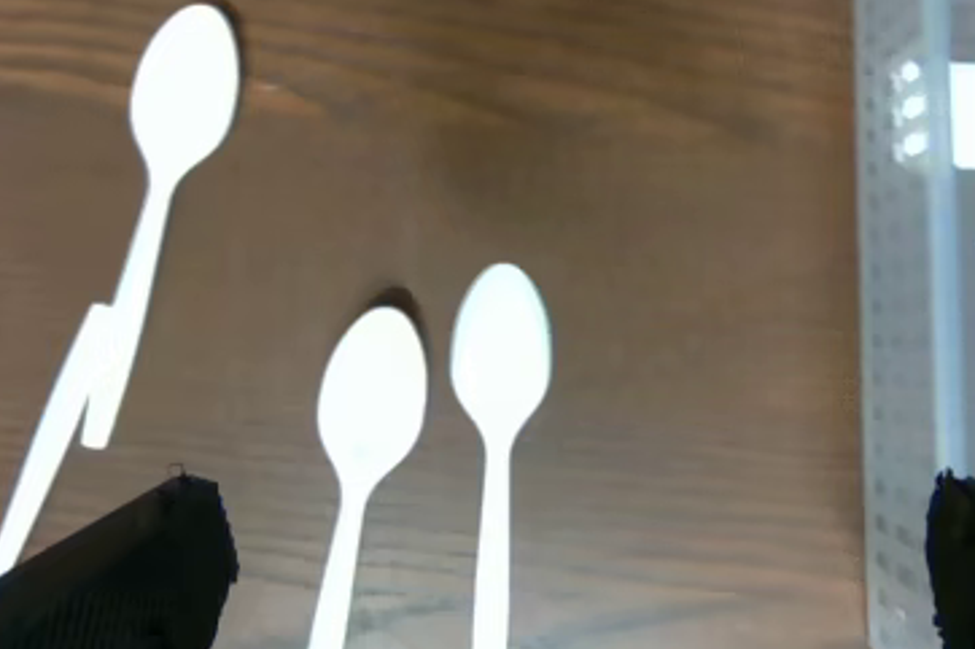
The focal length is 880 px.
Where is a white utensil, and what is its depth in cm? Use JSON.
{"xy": [189, 68], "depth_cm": 33.4}
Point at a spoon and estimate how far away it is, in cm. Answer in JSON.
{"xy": [499, 348], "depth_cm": 33.4}
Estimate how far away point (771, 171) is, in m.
0.359
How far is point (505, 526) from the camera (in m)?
0.329
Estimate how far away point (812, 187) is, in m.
0.360
